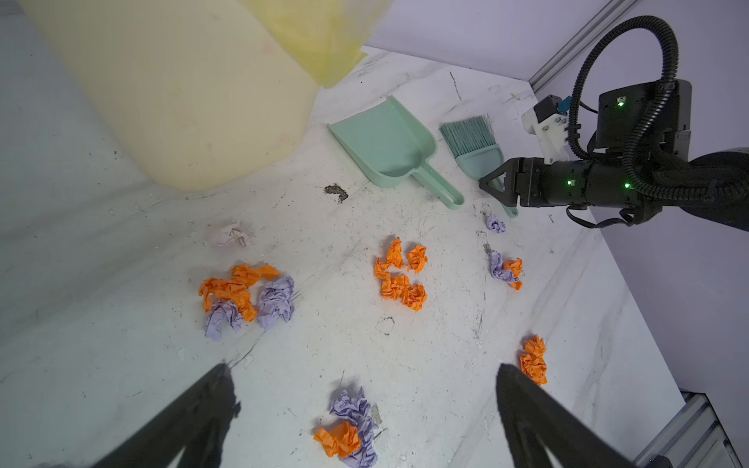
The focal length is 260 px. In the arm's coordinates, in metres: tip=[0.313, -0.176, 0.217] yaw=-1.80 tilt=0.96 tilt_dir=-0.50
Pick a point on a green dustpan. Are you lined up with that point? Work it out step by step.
Green dustpan: pixel (391, 145)
Going straight down, the gripper lands at: (291, 372)
Offset right in the image ≈ 0.117 m
Offset up in the image ≈ 0.298 m
Image right, in the arm's axes = (cos(yaw), sin(yaw)) = (cos(-1.80), sin(-1.80)) = (-0.227, -0.974)
Image up, in the arm's axes = (-sin(yaw), cos(yaw)) = (0.974, -0.227)
Move = offset right × image right + offset up × image up = 0.117 × (-0.227, -0.974) + 0.298 × (0.974, -0.227) = (0.264, -0.182) m
New position = tip + move = (0.313, -0.176) + (0.264, -0.182) = (0.577, -0.358) m
Distance to move = √(0.264² + (-0.182)²) = 0.321 m
Lined up (within 0.02 m)? 0.321 ≥ 0.02, so no
